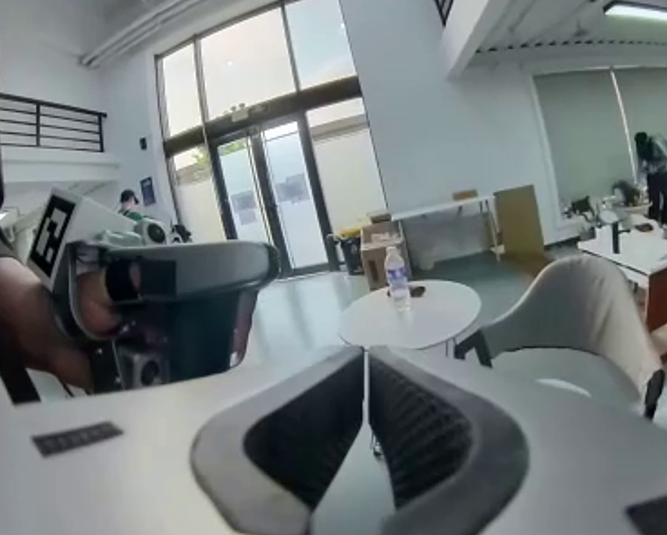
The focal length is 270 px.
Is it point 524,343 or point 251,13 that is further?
point 251,13

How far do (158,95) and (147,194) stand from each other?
1.800m

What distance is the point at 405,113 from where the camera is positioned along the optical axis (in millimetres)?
3064

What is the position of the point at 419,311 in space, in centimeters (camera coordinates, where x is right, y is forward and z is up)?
(28.4, 89.4, -15.1)

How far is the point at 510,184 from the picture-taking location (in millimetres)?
3058

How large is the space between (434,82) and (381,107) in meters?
0.798

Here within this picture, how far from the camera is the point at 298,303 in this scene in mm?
3190

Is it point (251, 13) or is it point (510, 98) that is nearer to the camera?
point (510, 98)

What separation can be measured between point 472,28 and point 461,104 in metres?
1.290

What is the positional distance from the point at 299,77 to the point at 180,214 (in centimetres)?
299.5

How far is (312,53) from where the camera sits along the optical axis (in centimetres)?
323.7

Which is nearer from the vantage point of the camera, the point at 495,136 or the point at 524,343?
the point at 524,343

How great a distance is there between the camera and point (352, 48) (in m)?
2.927

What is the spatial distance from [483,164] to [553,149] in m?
1.198

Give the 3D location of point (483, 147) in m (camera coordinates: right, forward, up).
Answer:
(1.954, 2.996, 1.514)

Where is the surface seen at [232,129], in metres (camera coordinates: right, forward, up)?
(-1.602, 3.754, 2.049)

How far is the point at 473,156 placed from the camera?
3.053 m

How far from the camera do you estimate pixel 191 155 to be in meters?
4.040

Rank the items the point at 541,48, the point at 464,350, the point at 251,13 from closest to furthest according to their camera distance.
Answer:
1. the point at 464,350
2. the point at 541,48
3. the point at 251,13

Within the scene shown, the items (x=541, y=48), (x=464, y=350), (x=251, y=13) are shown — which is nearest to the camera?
(x=464, y=350)

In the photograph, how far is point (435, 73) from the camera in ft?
9.260

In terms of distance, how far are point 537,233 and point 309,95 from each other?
3.765 metres

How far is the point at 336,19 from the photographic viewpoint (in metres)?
3.011
